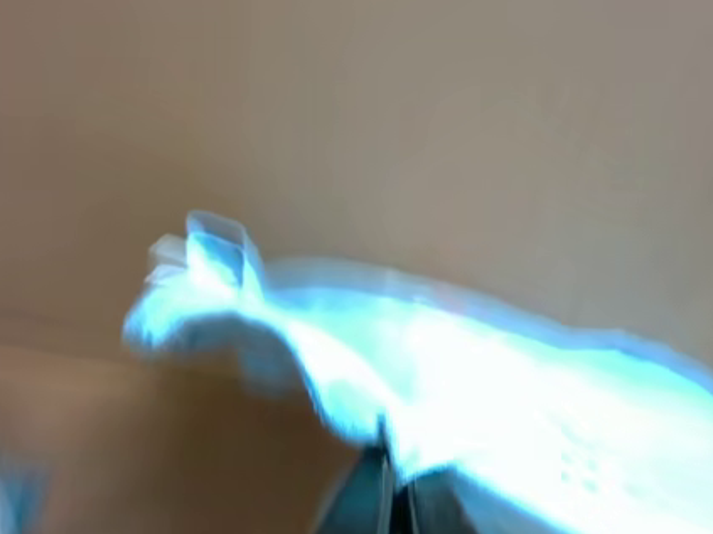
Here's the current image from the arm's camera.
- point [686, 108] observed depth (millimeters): 369
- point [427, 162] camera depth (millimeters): 420
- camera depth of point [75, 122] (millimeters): 418
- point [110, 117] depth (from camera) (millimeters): 413
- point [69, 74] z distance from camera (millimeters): 392
